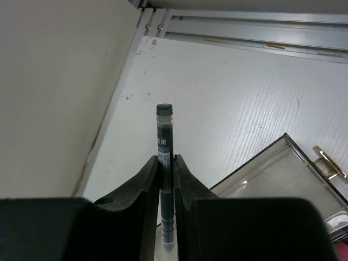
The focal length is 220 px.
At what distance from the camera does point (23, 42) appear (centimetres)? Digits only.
28.0
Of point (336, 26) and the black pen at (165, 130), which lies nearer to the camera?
black pen at (165, 130)
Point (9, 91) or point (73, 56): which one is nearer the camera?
point (9, 91)
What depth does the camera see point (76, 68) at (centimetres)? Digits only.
34.5
